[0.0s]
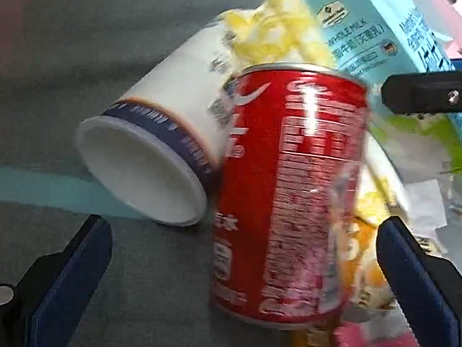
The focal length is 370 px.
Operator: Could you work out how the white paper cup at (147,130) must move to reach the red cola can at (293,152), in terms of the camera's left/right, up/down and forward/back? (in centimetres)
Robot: right 5.1 centimeters, down 0.7 centimeters and back 0.2 centimeters
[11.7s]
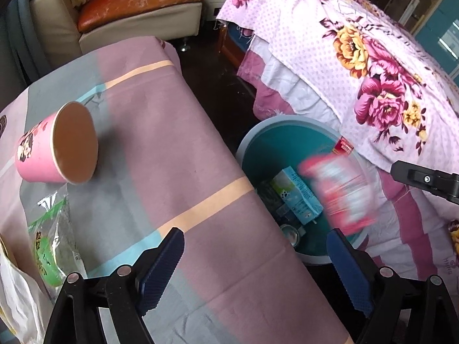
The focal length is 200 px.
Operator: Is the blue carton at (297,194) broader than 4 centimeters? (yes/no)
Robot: yes
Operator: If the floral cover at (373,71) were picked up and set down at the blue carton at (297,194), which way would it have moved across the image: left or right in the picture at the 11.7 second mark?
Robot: left
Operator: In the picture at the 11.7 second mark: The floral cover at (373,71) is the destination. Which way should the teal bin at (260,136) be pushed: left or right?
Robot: right
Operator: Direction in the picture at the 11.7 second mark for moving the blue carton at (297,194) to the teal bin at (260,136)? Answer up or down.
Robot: up
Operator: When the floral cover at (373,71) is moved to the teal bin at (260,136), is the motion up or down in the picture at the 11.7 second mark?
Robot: down
